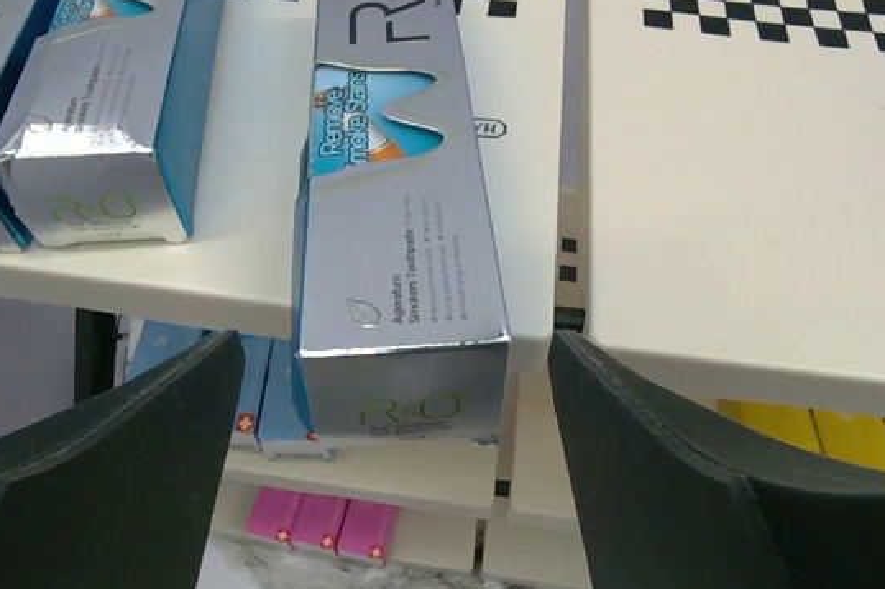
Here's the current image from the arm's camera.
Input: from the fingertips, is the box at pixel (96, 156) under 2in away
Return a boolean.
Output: False
